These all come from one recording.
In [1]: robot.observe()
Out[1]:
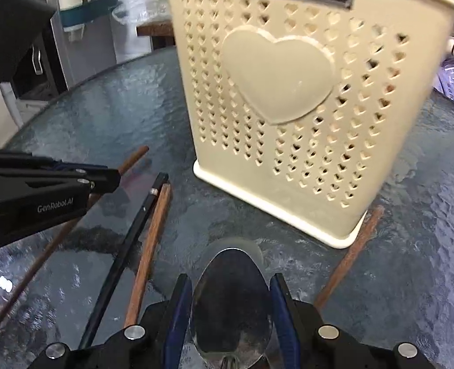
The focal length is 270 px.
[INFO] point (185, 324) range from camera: 94 mm
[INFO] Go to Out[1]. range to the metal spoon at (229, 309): 108 mm
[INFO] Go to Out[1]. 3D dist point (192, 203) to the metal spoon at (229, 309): 102 mm
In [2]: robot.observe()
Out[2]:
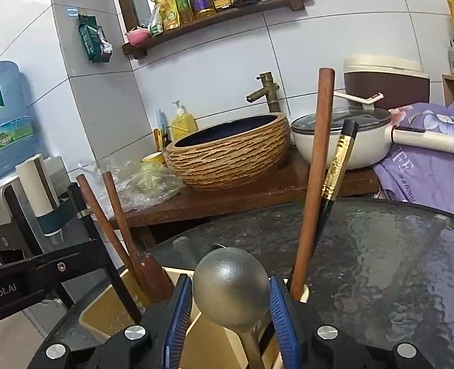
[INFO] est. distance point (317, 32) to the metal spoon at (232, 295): 1044 mm
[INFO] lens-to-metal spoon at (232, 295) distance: 118 mm
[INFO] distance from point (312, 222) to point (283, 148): 660 mm
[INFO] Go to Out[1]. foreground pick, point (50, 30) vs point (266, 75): point (266, 75)
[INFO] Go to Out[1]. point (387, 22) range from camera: 72 mm
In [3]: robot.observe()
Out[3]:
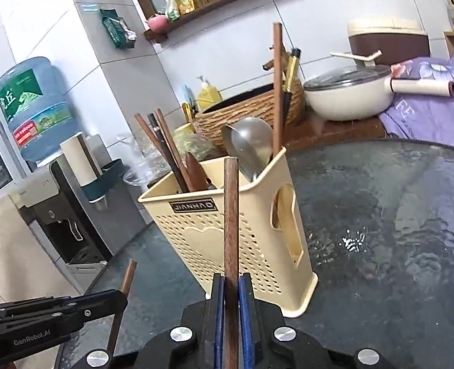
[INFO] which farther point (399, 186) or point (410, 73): point (410, 73)
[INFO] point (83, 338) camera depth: 330 mm
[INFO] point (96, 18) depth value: 841 mm
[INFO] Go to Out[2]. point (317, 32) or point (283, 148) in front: point (283, 148)
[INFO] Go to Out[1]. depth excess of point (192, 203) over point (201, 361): 78 mm
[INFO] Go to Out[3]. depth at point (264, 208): 197 mm
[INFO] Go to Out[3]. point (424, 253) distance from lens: 239 mm
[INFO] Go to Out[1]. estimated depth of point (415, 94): 83 mm
